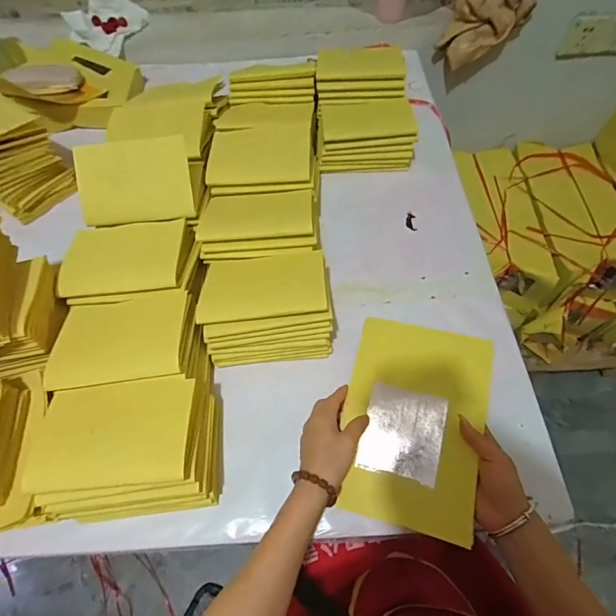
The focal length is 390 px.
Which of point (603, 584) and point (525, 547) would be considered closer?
point (525, 547)

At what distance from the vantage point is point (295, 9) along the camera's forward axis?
0.94 metres

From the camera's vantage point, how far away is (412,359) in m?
0.48

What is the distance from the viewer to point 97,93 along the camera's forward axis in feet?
2.67

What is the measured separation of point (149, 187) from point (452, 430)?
0.51 metres

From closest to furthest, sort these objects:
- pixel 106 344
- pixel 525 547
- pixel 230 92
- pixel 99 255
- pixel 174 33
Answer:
pixel 525 547 → pixel 106 344 → pixel 99 255 → pixel 230 92 → pixel 174 33

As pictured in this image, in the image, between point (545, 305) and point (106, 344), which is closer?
point (106, 344)

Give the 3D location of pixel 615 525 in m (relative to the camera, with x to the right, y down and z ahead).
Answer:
(0.956, 0.678, 1.220)

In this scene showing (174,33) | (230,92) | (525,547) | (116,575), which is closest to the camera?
(525,547)

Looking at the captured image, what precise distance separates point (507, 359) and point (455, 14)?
2.712ft

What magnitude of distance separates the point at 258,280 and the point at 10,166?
487 mm

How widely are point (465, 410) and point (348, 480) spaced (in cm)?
15.9

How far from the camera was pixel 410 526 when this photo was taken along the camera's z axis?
42.4cm

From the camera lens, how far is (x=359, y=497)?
1.473ft

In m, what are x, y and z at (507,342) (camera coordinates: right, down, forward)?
(0.279, 0.048, 0.549)

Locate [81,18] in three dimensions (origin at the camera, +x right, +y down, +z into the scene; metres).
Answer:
(-0.535, -0.683, 0.924)

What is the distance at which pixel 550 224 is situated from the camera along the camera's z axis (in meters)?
1.03

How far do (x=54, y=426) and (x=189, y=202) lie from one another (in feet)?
1.06

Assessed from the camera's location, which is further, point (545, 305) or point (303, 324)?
point (545, 305)

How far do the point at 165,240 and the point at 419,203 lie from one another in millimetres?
435

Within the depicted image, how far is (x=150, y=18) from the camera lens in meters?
0.94

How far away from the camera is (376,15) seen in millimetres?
913

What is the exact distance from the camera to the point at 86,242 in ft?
1.74
